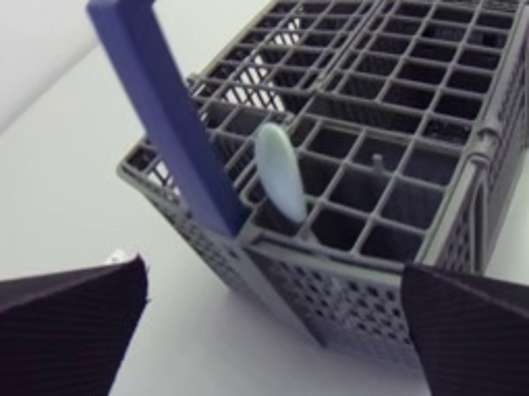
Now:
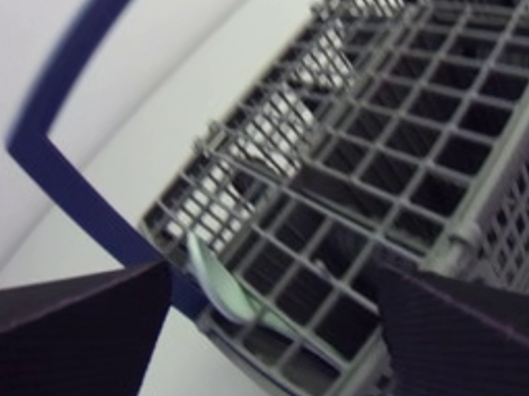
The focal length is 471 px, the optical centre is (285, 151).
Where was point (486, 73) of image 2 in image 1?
[470, 32]
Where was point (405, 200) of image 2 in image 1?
[429, 116]
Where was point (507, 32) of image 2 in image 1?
[479, 6]
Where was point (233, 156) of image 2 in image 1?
[228, 100]
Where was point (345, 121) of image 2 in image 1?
[348, 68]
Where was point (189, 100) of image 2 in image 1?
[91, 96]
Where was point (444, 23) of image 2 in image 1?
out of view
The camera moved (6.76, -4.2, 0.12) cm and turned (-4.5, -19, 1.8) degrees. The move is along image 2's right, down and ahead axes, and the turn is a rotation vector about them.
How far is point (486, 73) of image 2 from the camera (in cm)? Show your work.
Match in image 1: (470, 32)
Lens distortion: too large to triangulate
Depth ≈ 15.2 cm
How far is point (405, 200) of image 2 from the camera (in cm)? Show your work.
Match in image 1: (429, 116)
Lens distortion: too large to triangulate
Depth ≈ 13.8 cm
